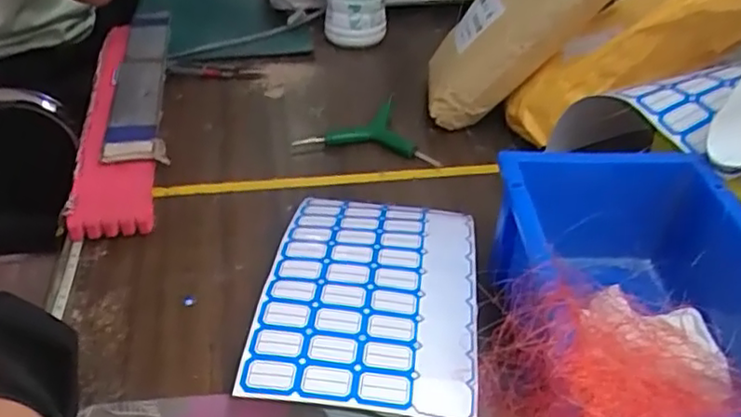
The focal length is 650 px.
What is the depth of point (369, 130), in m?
0.556
